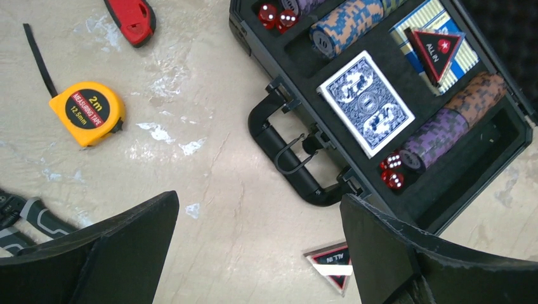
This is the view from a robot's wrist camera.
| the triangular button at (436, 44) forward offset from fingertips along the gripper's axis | 7.6 inches |
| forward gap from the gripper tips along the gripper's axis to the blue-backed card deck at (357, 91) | 5.9 inches |
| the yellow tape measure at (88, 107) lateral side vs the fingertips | left |
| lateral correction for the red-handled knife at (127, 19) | left |
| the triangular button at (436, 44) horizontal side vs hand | right |
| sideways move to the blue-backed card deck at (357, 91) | 3.7 inches right |
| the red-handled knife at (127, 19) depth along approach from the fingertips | 8.0 inches |
